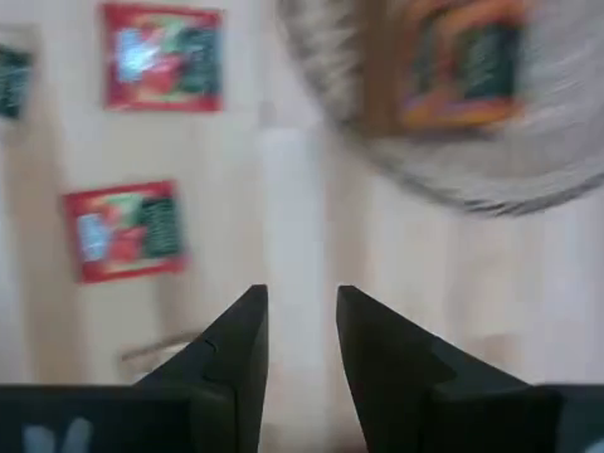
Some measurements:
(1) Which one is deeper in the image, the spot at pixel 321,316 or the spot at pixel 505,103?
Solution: spot at pixel 321,316
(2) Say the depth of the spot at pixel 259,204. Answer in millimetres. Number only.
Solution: 299
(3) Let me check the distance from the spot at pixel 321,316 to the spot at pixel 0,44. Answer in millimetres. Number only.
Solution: 288
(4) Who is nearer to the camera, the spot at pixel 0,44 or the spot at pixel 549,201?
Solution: spot at pixel 0,44
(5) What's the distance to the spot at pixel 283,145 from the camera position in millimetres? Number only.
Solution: 296
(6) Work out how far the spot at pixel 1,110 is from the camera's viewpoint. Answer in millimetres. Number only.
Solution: 240
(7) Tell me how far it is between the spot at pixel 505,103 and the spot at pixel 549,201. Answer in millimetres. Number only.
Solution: 151
